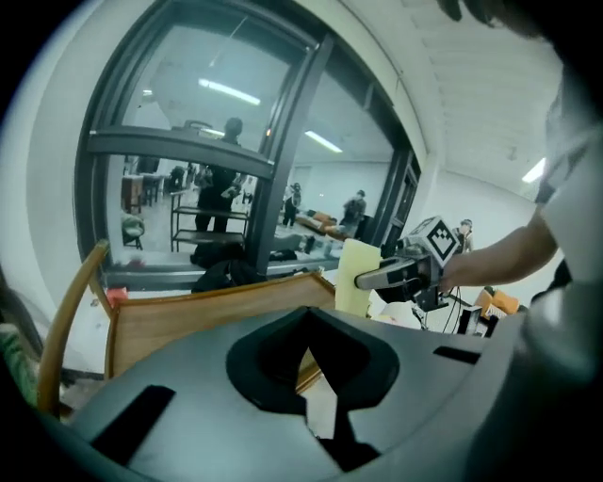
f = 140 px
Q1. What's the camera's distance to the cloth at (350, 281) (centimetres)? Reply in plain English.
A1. The camera is separated from the cloth at (350, 281) by 22.7 centimetres.

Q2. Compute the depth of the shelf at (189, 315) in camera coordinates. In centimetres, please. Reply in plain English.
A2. Relative to the camera, the shelf at (189, 315) sits at a depth of 24.9 centimetres.

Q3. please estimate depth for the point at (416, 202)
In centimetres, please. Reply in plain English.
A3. Looking through the camera, the point at (416, 202) is about 212.7 centimetres away.

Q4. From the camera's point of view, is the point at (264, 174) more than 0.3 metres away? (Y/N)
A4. Y

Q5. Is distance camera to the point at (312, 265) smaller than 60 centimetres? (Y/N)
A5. N

